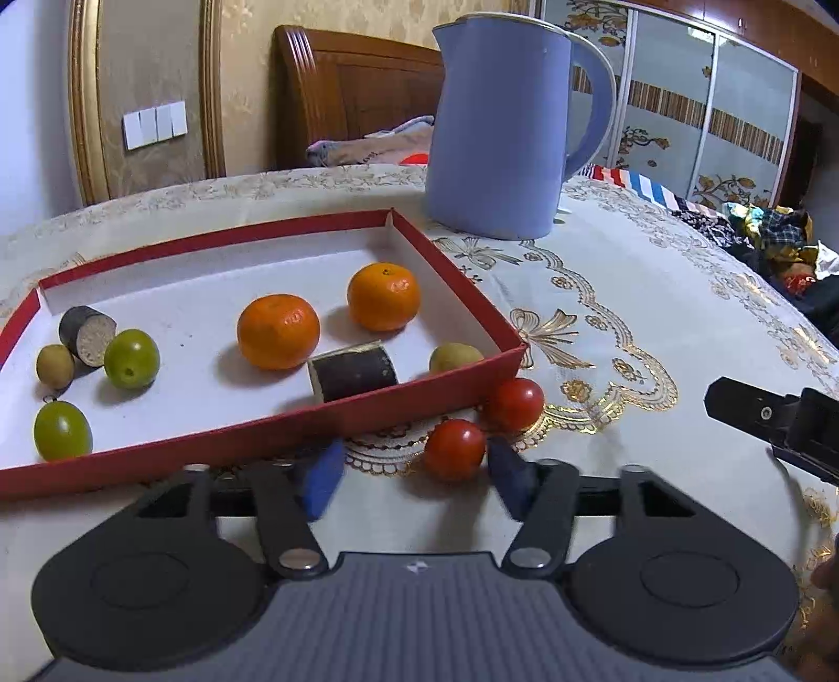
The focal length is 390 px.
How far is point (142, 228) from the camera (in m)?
0.365
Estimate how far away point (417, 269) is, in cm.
28.4
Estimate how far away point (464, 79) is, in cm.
31.2
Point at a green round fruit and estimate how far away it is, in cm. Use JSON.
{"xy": [450, 356], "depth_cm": 19.2}
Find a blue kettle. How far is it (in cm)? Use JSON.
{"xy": [499, 162], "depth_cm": 34.2}
